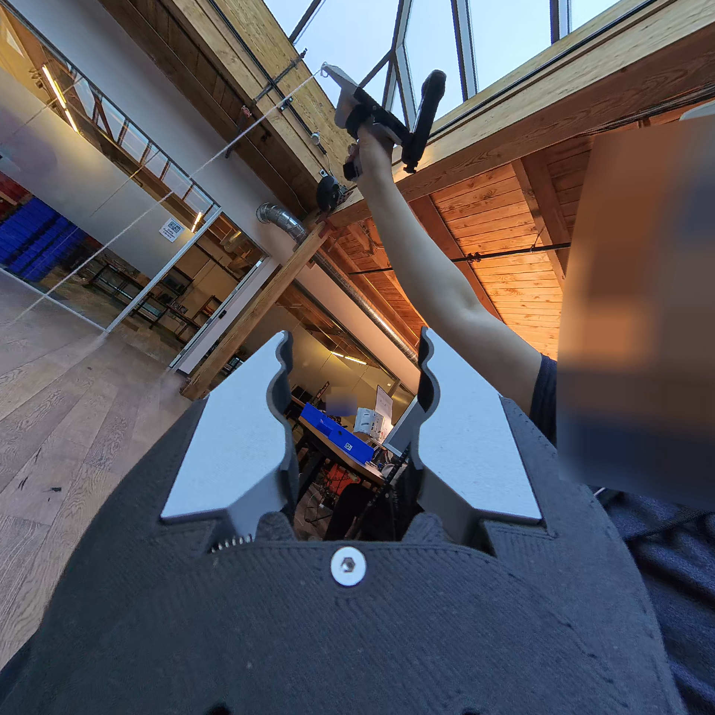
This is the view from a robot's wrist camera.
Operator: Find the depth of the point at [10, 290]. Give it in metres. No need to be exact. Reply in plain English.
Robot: The image puts the point at [10, 290] at a depth of 3.0 m.
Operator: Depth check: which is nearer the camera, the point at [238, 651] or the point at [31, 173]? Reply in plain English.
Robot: Looking at the point at [238, 651] and the point at [31, 173], what sits nearer the lens is the point at [238, 651].
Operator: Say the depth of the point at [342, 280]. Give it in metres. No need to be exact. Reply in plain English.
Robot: Seen from the camera, the point at [342, 280] lies at a depth of 4.8 m.
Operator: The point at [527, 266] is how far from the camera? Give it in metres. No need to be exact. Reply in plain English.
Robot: From where the picture was taken, the point at [527, 266] is about 3.4 m away.
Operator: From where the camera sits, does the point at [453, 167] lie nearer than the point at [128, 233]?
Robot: yes
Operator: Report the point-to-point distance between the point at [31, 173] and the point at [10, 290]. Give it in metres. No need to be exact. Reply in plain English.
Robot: The direct distance between the point at [31, 173] and the point at [10, 290] works out to 1.6 m.
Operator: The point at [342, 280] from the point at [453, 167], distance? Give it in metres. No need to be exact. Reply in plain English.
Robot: The estimated distance from the point at [453, 167] to the point at [342, 280] is 2.7 m.
